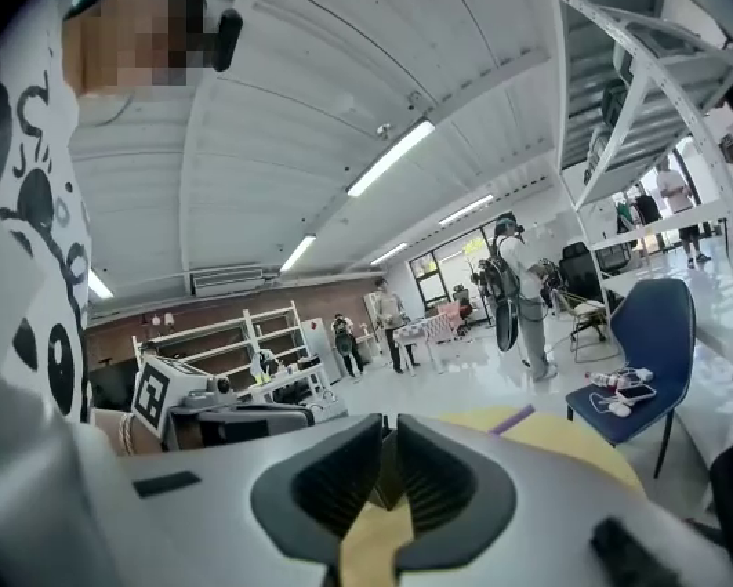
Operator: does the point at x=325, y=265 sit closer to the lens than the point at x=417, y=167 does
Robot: Nope
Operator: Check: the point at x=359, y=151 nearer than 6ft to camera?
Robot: Nope
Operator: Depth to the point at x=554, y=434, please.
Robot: About 0.8ft
